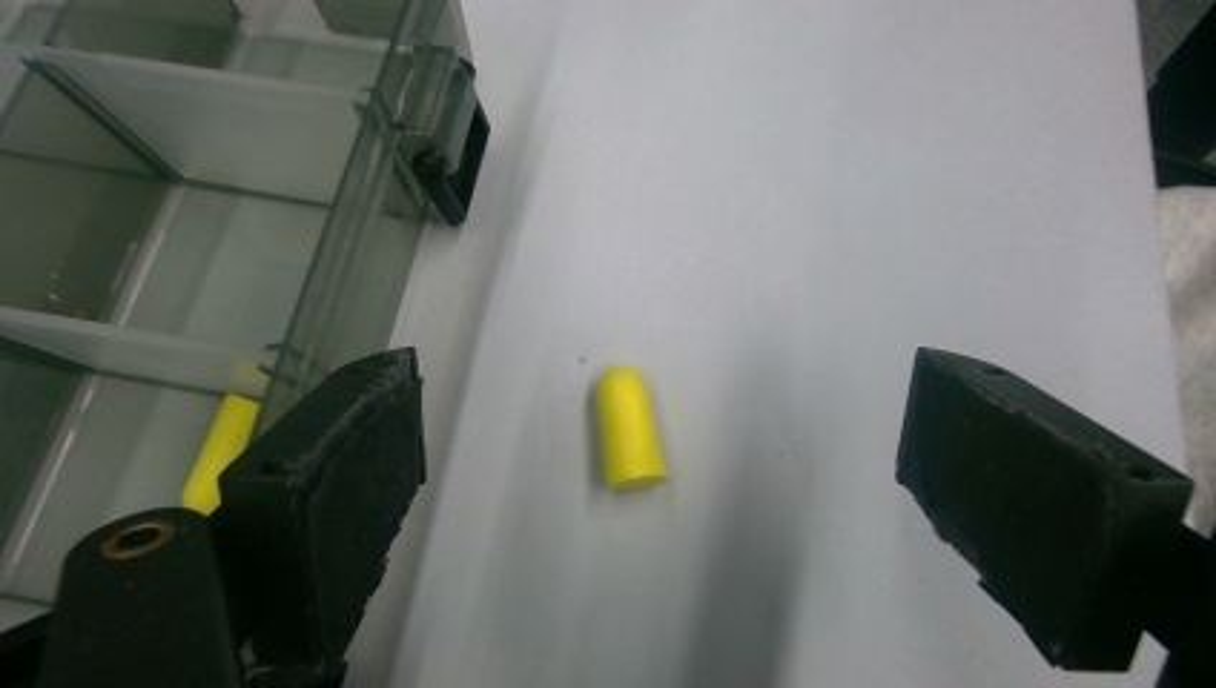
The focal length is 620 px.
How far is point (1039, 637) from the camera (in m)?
0.068
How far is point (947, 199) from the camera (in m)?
0.153
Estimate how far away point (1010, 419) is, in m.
0.072
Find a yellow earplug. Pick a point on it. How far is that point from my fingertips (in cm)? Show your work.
Where the fingertips would meet: pixel (661, 385), depth ≈ 11.4 cm
Yellow earplug: pixel (635, 465), depth ≈ 12.0 cm
Forward = object depth − fingertip depth = 12.0 − 11.4 = 0.6 cm
Right of the fingertips ≈ -0.4 cm
Down from the fingertips ≈ 1.6 cm
Straight-line distance = √(forward² + right² + down²) = √(0.6² + (-0.4)² + 1.6²) = 1.8 cm
